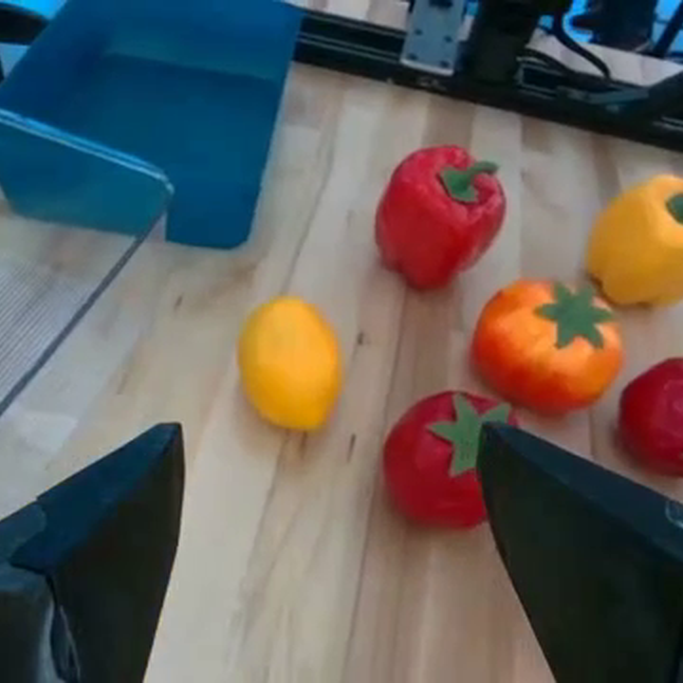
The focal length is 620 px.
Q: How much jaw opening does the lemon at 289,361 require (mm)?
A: 53 mm or so.
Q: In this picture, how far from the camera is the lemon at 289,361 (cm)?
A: 31.6 cm from the camera.
